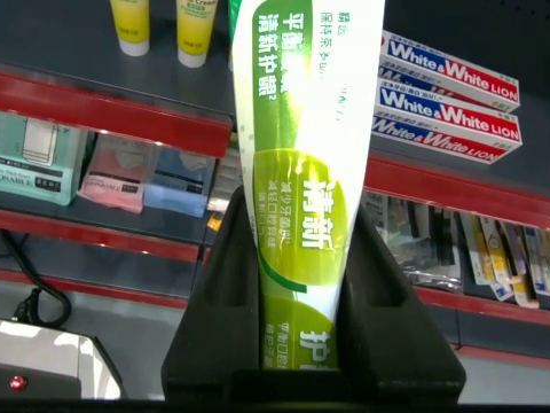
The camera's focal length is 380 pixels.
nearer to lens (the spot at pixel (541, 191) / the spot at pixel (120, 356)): The spot at pixel (541, 191).
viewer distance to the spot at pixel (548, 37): 22 in.
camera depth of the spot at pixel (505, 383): 53 in.
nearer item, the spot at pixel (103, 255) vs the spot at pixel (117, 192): The spot at pixel (117, 192).
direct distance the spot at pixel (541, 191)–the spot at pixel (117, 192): 26 in.
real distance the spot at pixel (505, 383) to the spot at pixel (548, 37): 49 in.
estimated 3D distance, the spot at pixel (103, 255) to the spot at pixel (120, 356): 12 in.
